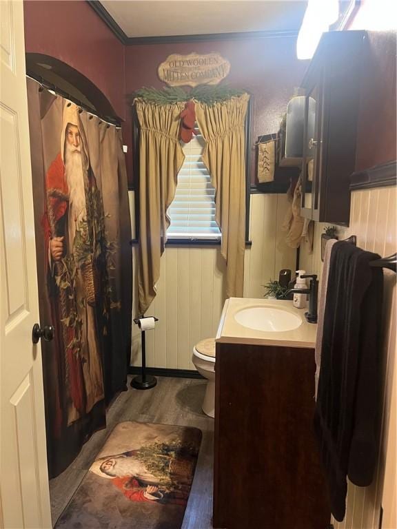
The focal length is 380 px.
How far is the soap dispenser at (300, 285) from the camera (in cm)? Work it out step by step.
Edges: (300, 269), (299, 308)
True size ~ 21.3 cm
Apparent size = sqrt((300 - 299)**2 + (308 - 269)**2) = 39 px
Depth = focal length * true size / apparent size = 380 * 21.3 / 39 = 207.5 cm
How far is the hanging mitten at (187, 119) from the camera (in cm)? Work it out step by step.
Edges: (188, 101), (187, 143)
True size ~ 30.4 cm
Apparent size = sqrt((188 - 187)**2 + (143 - 101)**2) = 42 px
Depth = focal length * true size / apparent size = 380 * 30.4 / 42 = 275.0 cm
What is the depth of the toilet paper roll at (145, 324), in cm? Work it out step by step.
Edges: (138, 324), (155, 324)
True size ~ 12.8 cm
Apparent size = 155 - 138 = 17 px
Depth = focal length * true size / apparent size = 380 * 12.8 / 17 = 286.1 cm
